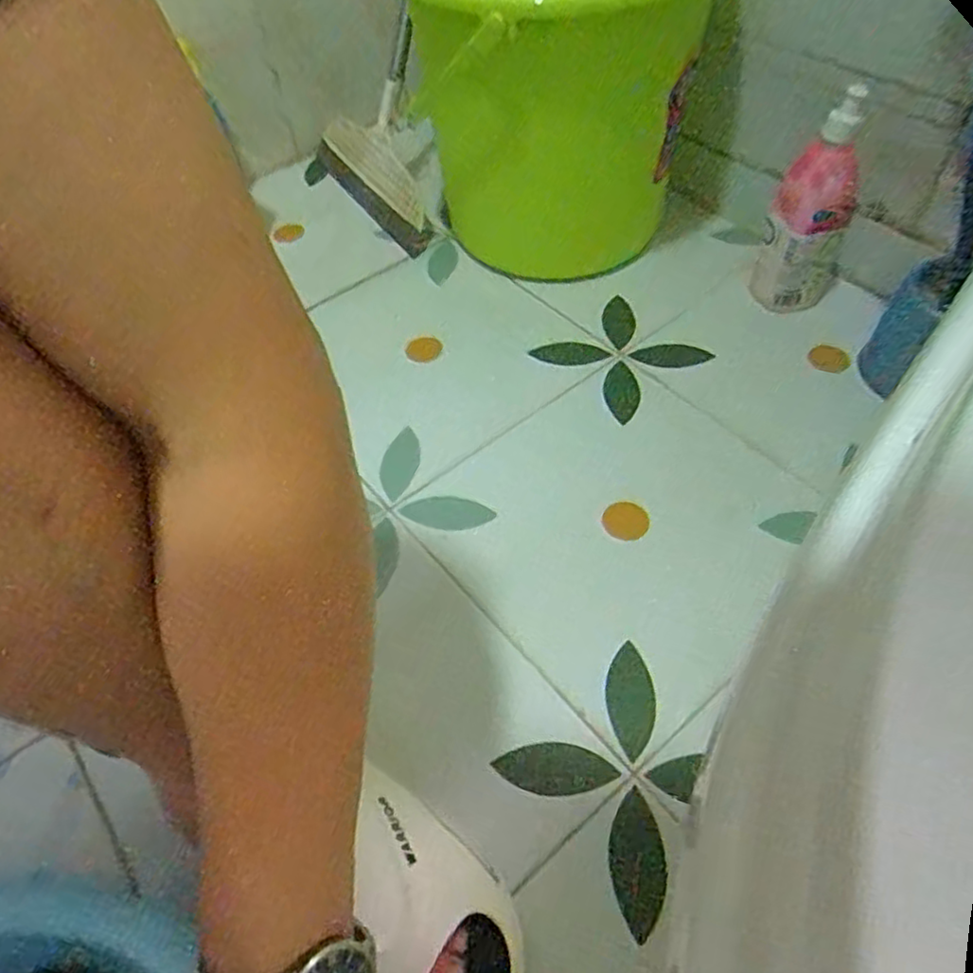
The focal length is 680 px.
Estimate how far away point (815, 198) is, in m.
0.63
